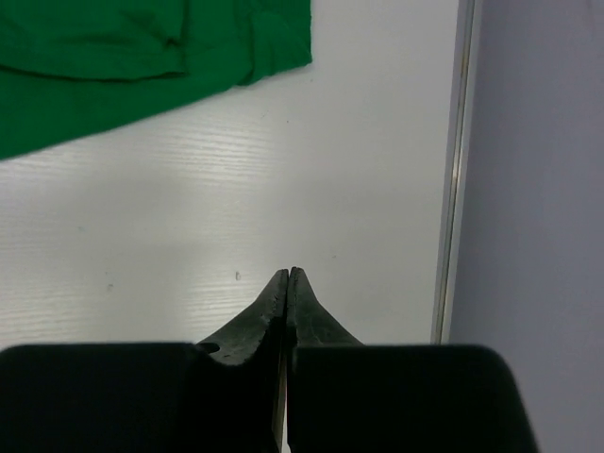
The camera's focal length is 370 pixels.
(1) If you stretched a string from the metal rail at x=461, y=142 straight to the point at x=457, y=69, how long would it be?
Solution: 6.7 centimeters
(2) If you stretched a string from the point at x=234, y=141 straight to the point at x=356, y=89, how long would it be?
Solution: 11.2 centimeters
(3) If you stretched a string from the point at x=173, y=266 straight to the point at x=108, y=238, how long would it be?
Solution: 4.8 centimeters
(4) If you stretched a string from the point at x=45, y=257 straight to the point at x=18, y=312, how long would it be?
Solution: 4.0 centimeters
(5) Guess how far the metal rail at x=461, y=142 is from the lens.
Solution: 35.8 centimeters
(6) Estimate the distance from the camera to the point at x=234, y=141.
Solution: 28.1 centimeters
